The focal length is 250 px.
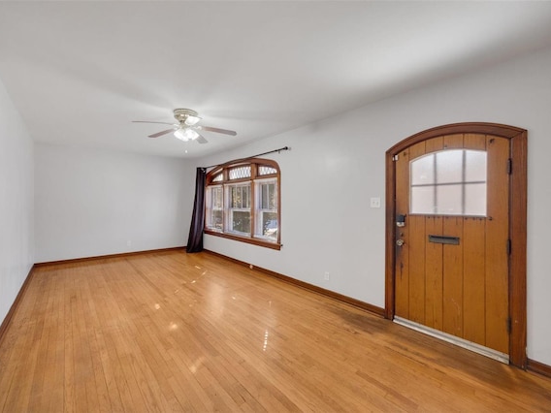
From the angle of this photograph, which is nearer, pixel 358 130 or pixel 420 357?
pixel 420 357

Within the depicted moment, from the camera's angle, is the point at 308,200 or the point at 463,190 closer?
the point at 463,190

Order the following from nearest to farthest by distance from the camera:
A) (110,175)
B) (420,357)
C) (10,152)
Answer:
(420,357)
(10,152)
(110,175)

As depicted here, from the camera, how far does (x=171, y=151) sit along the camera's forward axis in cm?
589

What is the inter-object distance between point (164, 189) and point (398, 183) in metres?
5.77

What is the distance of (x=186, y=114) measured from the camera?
124 inches

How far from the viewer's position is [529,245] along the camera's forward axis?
2.12 meters

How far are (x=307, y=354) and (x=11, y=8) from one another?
327 cm

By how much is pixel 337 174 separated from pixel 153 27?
2605mm

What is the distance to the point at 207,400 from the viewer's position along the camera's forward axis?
1714mm

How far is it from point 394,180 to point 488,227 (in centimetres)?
95

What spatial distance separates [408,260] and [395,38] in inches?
84.3

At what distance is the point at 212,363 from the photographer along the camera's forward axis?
6.93ft

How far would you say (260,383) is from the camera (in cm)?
189

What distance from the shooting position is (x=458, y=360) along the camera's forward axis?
2.25m

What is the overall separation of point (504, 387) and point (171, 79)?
3.75 metres

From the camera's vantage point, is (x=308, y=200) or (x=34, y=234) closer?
(x=308, y=200)

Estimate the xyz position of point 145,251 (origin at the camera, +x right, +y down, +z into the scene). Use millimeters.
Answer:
(-3331, 1154, 6355)

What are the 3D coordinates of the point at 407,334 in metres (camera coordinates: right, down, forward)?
(1.35, 1.32, 2.64)

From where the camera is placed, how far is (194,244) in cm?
660

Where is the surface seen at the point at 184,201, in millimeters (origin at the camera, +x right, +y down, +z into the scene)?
(-2573, -153, 7035)

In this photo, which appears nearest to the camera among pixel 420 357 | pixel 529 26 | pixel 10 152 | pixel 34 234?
pixel 529 26

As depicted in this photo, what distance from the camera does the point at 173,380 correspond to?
74.6 inches
